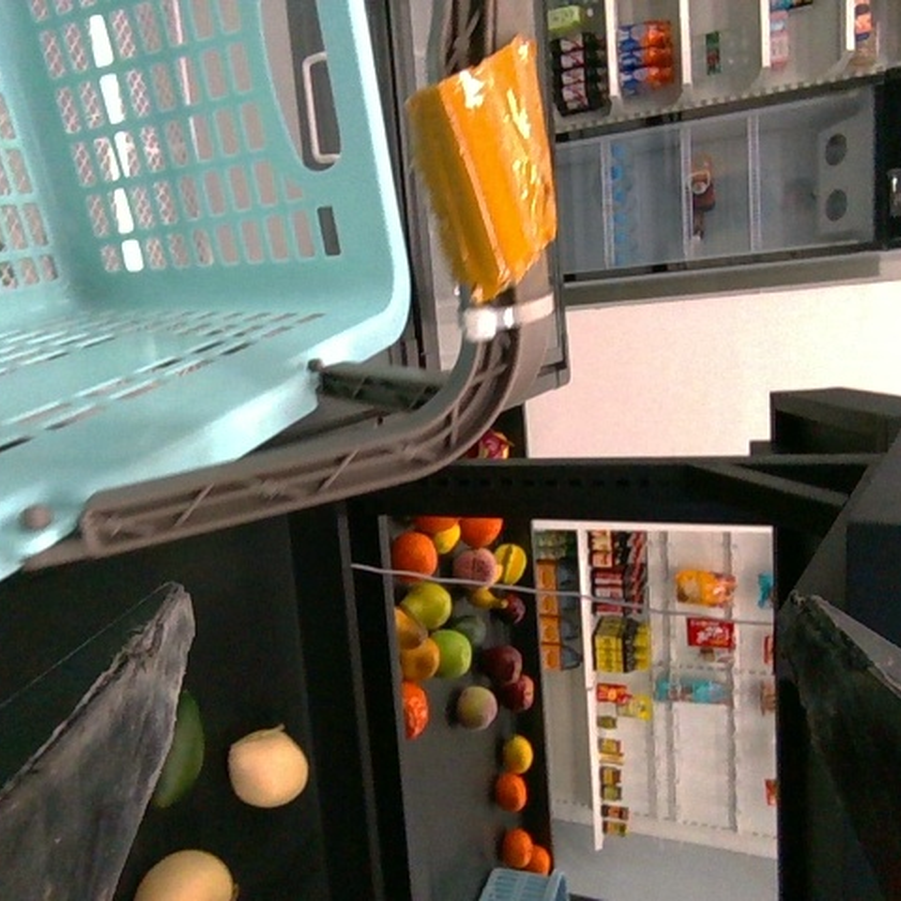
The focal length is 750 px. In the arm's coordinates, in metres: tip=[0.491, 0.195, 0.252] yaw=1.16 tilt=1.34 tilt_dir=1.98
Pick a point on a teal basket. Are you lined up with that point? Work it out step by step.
Teal basket: pixel (106, 282)
Going straight down, the gripper lands: left of the picture
Error right in the picture ≈ 0.192 m
Error up in the picture ≈ 0.190 m
Picture right, in the arm's axes = (cos(yaw), sin(yaw)) = (cos(1.16), sin(1.16)) = (0.399, 0.917)
Picture up, in the arm's axes = (-sin(yaw), cos(yaw)) = (-0.917, 0.399)
Move = error right · picture right + error up · picture up = 0.192 · (0.399, 0.917) + 0.190 · (-0.917, 0.399) = (-0.098, 0.252) m
New position = tip + move = (0.491, 0.195) + (-0.098, 0.252) = (0.393, 0.447) m
Length of the move = √((-0.098)² + 0.252²) = 0.270 m
Lined up (within 0.02 m)? 0.270 ≥ 0.02, so no
